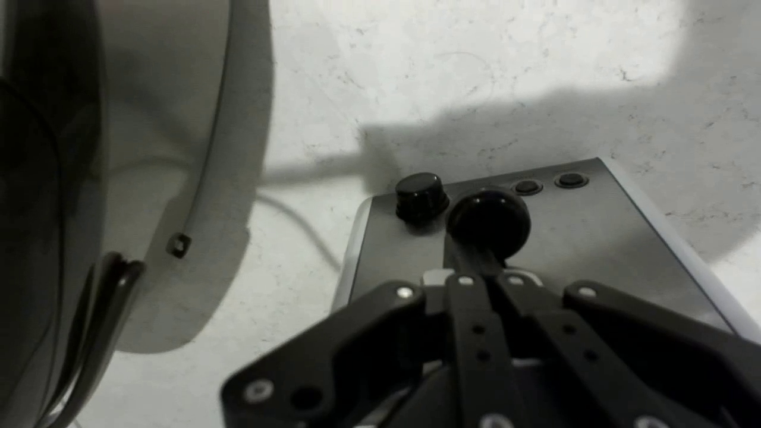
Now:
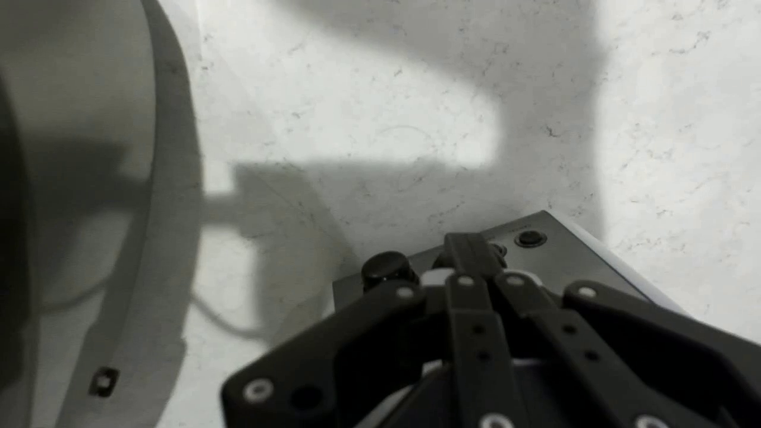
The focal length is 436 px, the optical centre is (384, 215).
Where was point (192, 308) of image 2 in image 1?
[257, 203]
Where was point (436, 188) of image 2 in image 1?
[490, 121]
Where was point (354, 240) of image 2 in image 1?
[402, 163]
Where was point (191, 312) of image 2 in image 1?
[255, 207]
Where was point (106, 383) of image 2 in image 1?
[180, 246]
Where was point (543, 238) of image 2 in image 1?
[585, 181]
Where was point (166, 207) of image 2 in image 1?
[241, 107]
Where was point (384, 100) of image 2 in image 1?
[446, 23]
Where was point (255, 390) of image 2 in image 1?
on the gripper
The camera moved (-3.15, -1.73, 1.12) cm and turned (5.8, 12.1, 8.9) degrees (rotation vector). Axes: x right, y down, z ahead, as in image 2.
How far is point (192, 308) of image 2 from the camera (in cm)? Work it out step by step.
Match in image 1: (257, 203)
Lens distortion: small
With the camera's turn undone = (257, 203) rotated by (-5.8, -12.1, -8.9) degrees = (151, 277)
Parallax in x = 151 - 192 = -41 px
Pixels from centre = 151 - 384 = -233 px
Depth = (focal length * move right - pixels from centre * move ahead) / parallax = (436 * (-3.15) - (-233) * 1.12) / (-41) = (-1373.4 - (-260.96)) / (-41) = -1112.44 / (-41) = 27.1 cm
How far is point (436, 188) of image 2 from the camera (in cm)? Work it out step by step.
Match in image 1: (490, 121)
Lens distortion: small
With the camera's turn undone = (490, 121) rotated by (-5.8, -12.1, -8.9) degrees = (384, 161)
Parallax in x = 384 - 436 = -52 px
Pixels from centre = 384 - 384 = 0 px
Depth = (focal length * move right - pixels from centre * move ahead) / parallax = (436 * (-3.15) - 0 * 1.12) / (-52) = (-1373.4 - 0) / (-52) = -1373.4 / (-52) = 26.4 cm
